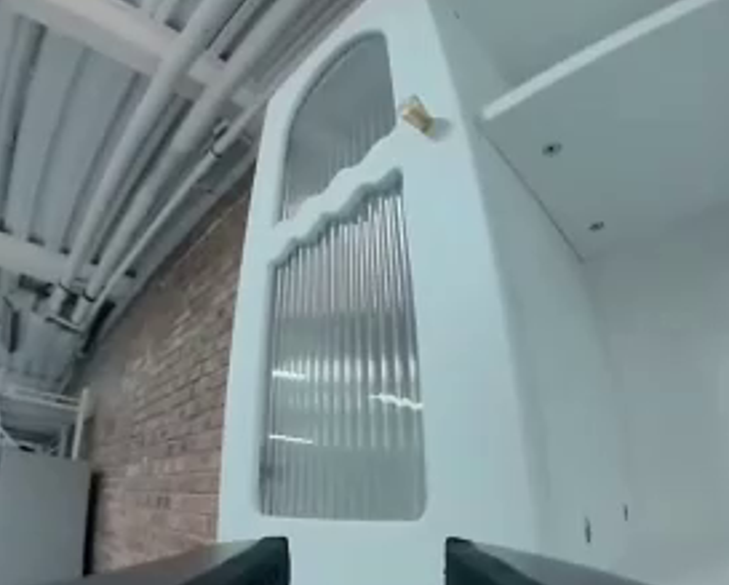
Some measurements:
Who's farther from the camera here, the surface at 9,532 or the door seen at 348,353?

the surface at 9,532

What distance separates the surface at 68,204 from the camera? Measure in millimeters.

around 2086 millimeters

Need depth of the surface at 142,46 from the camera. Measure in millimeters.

around 1186 millimeters

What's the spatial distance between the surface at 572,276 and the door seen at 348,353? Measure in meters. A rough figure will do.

around 0.22 meters

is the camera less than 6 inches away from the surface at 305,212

no

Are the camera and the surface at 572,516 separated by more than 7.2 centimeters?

yes

